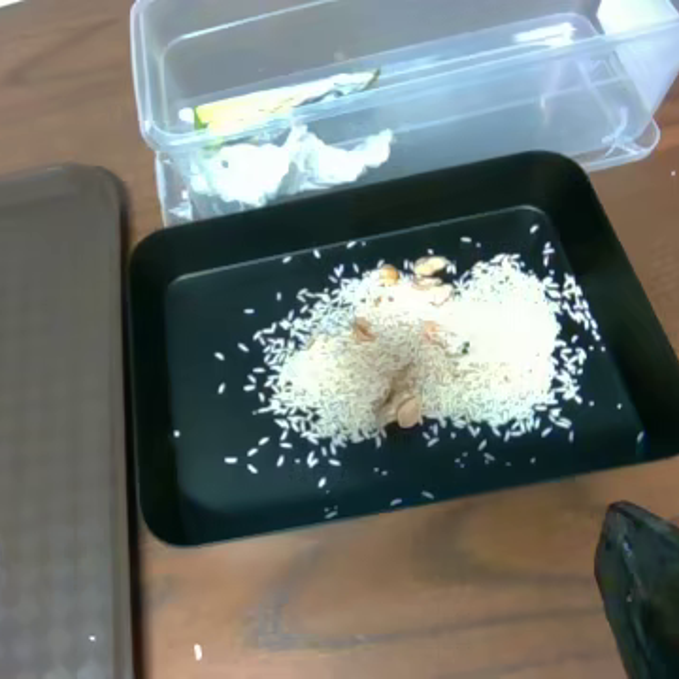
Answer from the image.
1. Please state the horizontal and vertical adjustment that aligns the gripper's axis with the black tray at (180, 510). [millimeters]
57 mm left, then 152 mm down
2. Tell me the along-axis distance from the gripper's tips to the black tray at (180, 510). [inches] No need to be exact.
~7 in
